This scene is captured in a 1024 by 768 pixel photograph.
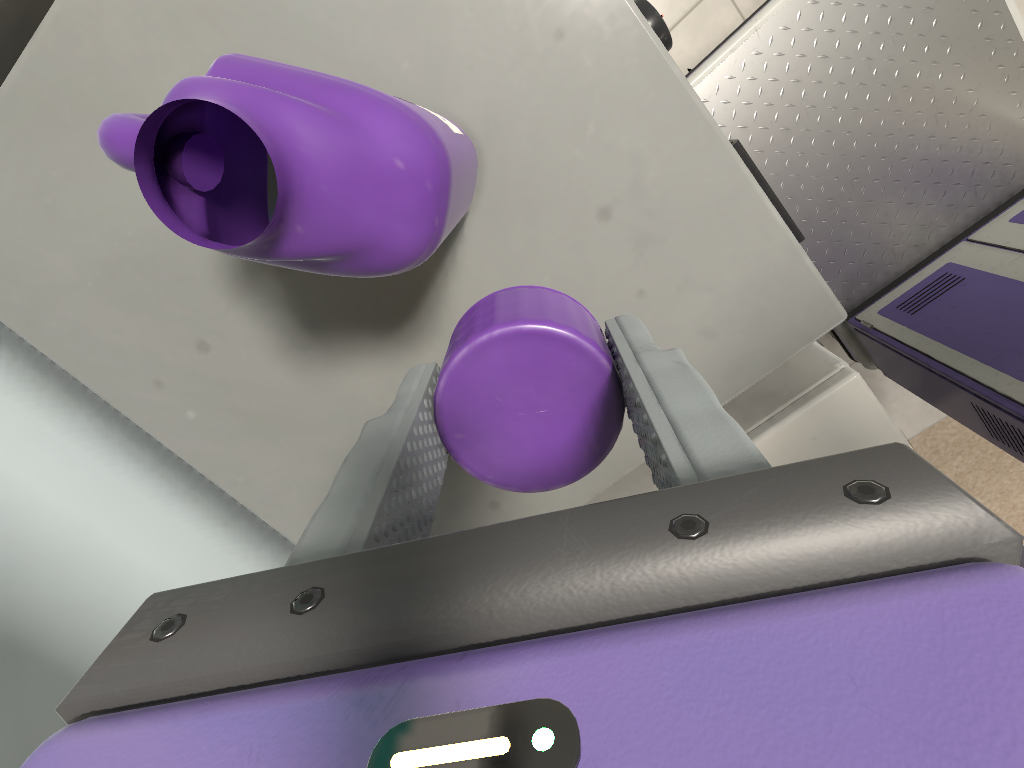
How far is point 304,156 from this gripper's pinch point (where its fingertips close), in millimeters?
126

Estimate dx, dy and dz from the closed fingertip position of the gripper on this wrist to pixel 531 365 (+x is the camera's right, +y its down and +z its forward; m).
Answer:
(0.000, -0.001, -0.033)

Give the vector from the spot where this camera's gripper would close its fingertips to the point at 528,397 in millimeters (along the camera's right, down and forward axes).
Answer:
(-1, 8, -29)

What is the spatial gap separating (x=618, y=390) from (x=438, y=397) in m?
0.052

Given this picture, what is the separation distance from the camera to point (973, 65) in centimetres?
96.8

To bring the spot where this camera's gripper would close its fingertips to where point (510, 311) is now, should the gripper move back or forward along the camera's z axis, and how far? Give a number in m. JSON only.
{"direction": "back", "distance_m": 0.028}

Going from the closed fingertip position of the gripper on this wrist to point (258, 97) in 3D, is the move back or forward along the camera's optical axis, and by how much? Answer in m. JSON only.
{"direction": "forward", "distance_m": 0.022}

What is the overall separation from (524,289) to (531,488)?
6.4 cm

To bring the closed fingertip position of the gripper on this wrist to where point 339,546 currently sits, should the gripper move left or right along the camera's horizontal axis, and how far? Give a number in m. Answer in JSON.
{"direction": "left", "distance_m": 0.037}

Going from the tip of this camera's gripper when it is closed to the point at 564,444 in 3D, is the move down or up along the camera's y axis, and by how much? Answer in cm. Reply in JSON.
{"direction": "down", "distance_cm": 2.2}

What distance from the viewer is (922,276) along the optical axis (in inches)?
41.68

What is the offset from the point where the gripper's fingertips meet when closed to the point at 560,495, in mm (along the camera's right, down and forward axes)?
(45, 118, 372)

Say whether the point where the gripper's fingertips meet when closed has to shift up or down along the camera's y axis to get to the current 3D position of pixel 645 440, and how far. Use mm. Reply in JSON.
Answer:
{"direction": "down", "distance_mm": 18}

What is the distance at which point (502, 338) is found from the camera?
14.9 centimetres

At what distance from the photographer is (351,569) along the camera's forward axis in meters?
0.076

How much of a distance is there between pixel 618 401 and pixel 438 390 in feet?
0.170

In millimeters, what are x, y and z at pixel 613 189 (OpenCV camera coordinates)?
(82, -157, 438)

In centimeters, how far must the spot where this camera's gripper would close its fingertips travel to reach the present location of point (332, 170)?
12.0

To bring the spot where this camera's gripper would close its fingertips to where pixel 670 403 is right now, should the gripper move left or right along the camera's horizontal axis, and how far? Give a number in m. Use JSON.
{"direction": "right", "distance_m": 0.028}

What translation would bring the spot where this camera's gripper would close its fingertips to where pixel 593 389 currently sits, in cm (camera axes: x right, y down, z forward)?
(1.8, 0.5, -3.1)
